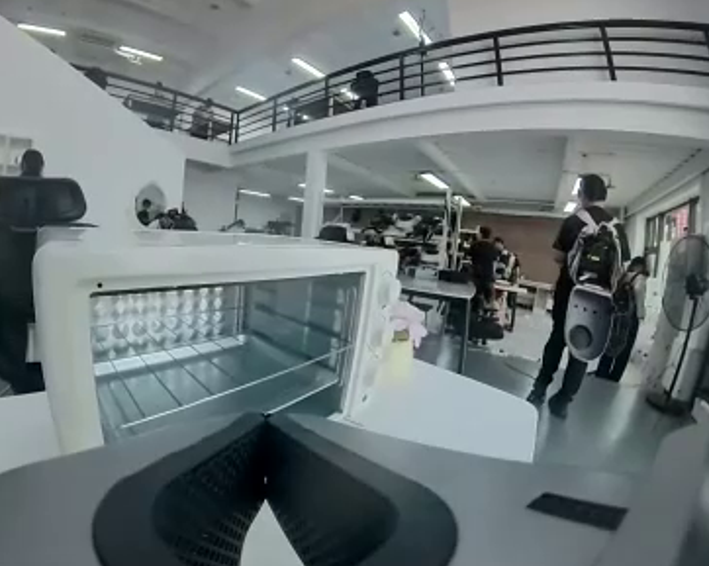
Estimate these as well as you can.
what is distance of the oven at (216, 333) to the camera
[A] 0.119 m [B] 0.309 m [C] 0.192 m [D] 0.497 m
D

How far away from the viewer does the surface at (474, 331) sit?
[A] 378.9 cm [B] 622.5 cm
A

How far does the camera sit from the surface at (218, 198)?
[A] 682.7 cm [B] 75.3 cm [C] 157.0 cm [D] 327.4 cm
A

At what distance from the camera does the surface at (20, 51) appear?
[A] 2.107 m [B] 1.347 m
B

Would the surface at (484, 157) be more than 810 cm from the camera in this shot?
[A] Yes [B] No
B

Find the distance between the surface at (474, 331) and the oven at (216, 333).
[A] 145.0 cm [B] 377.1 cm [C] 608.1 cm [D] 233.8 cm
B

